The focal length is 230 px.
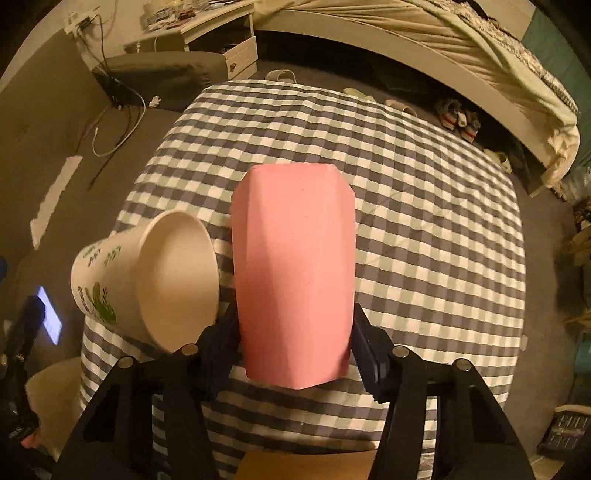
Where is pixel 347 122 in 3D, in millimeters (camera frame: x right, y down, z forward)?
(46, -112, 178)

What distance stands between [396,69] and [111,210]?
4.669ft

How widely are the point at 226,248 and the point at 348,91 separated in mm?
1081

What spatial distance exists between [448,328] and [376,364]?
103 millimetres

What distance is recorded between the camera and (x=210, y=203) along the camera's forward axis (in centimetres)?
15.3

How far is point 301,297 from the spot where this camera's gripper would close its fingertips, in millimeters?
48

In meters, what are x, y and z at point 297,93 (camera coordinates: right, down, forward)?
(0.001, -0.152, 0.190)

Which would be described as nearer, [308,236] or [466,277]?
[308,236]

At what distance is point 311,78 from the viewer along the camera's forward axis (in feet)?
3.069

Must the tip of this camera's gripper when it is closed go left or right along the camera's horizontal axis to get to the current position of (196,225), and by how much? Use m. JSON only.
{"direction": "left", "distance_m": 0.055}

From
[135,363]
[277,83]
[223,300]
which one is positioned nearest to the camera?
[135,363]

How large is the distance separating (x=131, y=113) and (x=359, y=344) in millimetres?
770

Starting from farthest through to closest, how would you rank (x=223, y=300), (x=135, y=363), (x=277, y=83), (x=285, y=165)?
(x=277, y=83) > (x=223, y=300) > (x=285, y=165) > (x=135, y=363)

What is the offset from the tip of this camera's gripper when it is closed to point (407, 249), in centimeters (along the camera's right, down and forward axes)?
(7.8, -3.5, 1.8)

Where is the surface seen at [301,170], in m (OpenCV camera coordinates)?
(0.002, -0.033, 0.093)

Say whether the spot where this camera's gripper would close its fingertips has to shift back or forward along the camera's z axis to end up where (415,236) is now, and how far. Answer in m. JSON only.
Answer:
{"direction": "forward", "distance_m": 0.021}

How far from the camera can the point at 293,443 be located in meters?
0.109

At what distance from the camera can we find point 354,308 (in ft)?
0.351

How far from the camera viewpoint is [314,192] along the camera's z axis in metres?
0.092

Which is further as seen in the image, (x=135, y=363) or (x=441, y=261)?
(x=441, y=261)

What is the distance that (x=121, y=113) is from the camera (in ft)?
1.503

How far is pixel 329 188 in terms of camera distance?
0.305 feet

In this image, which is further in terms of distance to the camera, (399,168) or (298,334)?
(399,168)

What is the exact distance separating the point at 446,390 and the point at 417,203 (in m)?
0.139

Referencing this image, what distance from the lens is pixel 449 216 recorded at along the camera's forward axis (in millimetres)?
156

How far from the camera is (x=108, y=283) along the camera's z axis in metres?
0.072

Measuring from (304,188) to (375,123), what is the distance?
0.144 meters
